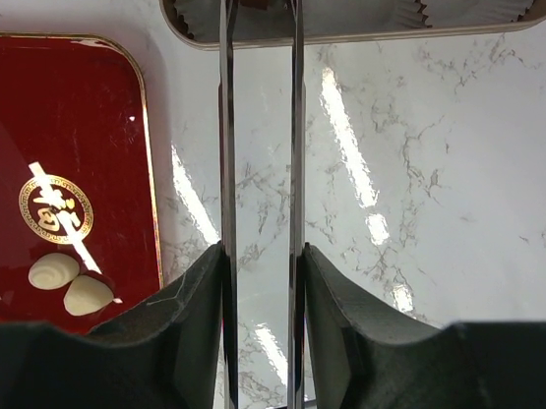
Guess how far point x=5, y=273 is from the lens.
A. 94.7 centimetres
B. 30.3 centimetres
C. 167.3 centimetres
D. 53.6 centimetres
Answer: B
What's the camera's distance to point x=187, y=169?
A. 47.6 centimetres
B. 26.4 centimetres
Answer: B
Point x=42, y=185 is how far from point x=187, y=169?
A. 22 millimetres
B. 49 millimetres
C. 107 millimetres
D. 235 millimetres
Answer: C
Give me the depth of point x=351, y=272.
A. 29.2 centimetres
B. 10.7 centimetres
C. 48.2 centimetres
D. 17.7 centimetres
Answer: A
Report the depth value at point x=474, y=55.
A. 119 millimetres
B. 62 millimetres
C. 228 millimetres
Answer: C
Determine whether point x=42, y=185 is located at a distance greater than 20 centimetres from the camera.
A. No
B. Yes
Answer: B
